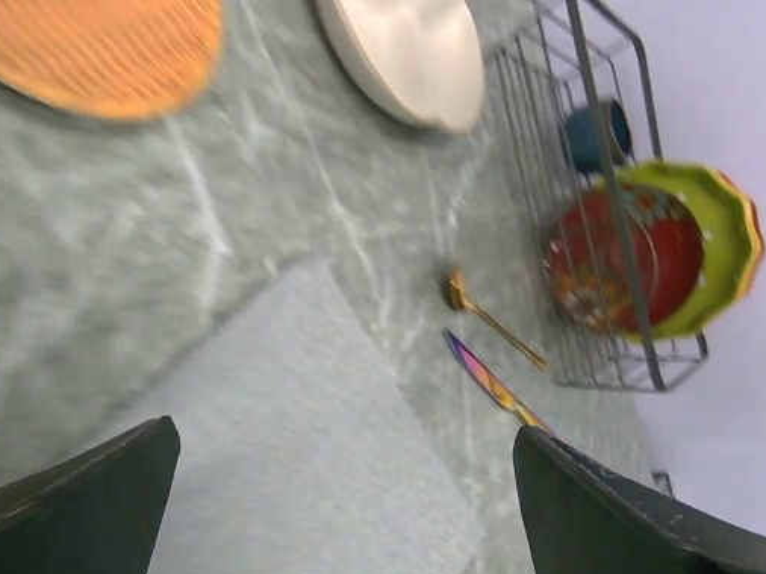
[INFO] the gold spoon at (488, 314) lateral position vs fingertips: right 11.7 centimetres
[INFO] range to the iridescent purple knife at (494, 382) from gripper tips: 41.4 centimetres
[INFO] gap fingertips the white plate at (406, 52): 42.9 centimetres
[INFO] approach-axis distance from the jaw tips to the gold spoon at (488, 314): 31.4 centimetres
